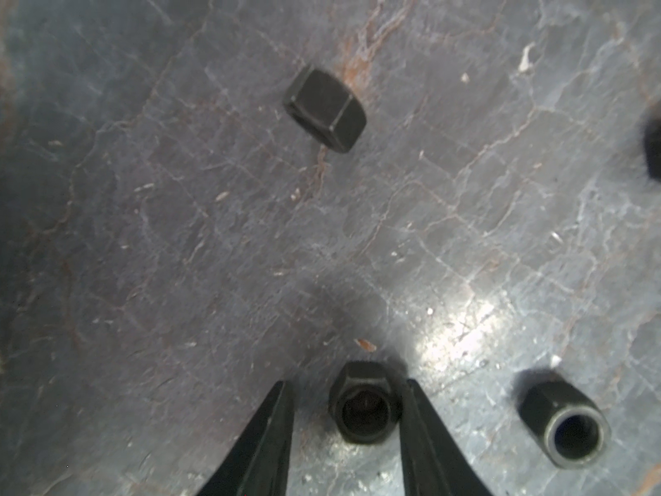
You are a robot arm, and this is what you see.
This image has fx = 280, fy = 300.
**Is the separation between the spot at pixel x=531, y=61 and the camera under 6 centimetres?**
Nope.

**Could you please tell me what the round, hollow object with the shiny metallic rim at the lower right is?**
It appears to be a short cylindrical metal sleeve or spacer with a hole through it.

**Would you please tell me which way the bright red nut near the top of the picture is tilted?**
The nut near the top isn't bright red; it is black or very dark grey.

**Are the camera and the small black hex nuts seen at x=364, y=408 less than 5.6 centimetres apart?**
Nope.

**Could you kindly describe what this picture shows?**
The picture shows a few dark metal pieces, including hex nuts and a hollow cylinder, scattered on a grey veined stone-look surface, with two dark gripper fingers on either side of one nut at the bottom.

